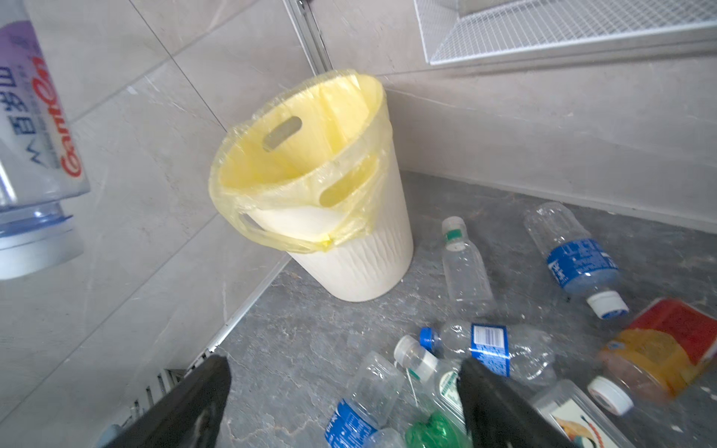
In the left-right direction, the cream bin at (360, 263) is displaced from the claw by three centimetres to the right.
Projected onto the approach axis, the distance from the fingertips to the cream bin at (360, 263) comes to twenty-six centimetres.
